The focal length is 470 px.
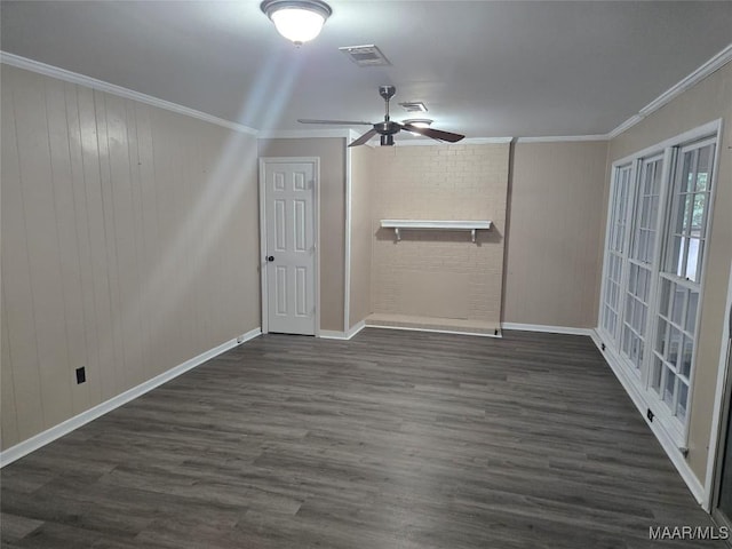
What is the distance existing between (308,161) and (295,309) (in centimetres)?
182

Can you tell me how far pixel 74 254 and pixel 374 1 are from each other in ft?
8.78

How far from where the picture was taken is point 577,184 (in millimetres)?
5840

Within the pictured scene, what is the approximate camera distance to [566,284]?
604 cm

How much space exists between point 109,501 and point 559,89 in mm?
3971

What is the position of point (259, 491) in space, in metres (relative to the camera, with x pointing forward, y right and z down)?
(2.68, -0.61, 1.24)

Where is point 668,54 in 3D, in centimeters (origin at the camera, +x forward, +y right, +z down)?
(264, 171, -125)

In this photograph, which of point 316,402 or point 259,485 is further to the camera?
point 316,402

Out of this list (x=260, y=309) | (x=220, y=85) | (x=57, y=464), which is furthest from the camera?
(x=260, y=309)

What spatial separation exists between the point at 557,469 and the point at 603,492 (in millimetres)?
291

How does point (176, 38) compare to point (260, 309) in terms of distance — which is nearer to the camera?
point (176, 38)

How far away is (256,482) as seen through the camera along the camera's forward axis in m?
2.77

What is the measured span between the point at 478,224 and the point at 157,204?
12.5 ft

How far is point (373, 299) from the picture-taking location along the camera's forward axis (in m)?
6.69

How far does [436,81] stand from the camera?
328cm

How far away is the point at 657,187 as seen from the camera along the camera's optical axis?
4039 mm

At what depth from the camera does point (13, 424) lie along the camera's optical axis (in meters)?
2.93

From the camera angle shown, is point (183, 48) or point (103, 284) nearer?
point (183, 48)

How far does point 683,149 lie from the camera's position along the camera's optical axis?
3365 mm

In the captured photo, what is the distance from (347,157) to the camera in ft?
18.0

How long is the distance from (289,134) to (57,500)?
14.0 feet

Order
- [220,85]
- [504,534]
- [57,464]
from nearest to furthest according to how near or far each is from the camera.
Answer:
[504,534] < [57,464] < [220,85]

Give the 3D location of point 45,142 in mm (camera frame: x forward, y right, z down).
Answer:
(3055, -2097, -864)
